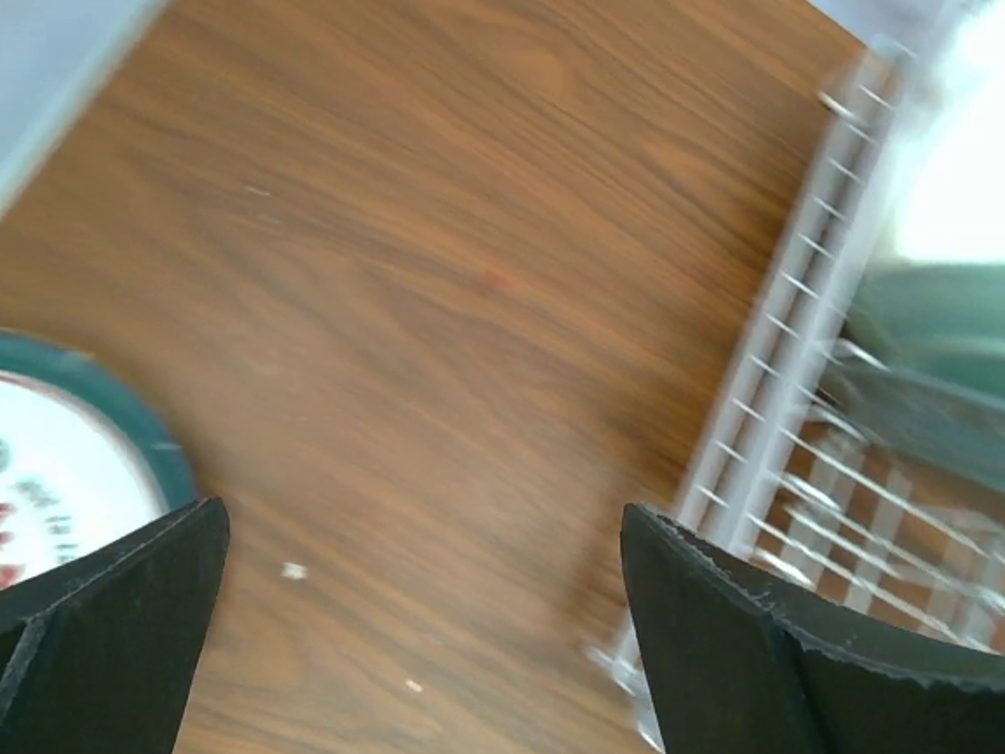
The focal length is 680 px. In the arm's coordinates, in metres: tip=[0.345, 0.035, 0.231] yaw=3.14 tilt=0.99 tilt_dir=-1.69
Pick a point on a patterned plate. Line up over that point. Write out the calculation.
Patterned plate: pixel (26, 460)
Spot straight below the gripper: (364, 509)
Offset right in the picture ≈ -0.161 m
Offset up in the picture ≈ 0.023 m
Picture right, in the arm's axes = (cos(yaw), sin(yaw)) = (cos(3.14), sin(3.14)) = (-1.000, 0.002)
Picture up, in the arm's axes = (-sin(yaw), cos(yaw)) = (-0.002, -1.000)
Move = offset right · picture right + offset up · picture up = -0.161 · (-1.000, 0.002) + 0.023 · (-0.002, -1.000) = (0.161, -0.023) m
Goal = tip + move = (0.345, 0.035) + (0.161, -0.023) = (0.506, 0.012) m
Length of the move = √(0.161² + (-0.023)²) = 0.163 m
Lined up before the move (within 0.02 m)? 0.163 ≥ 0.02, so no
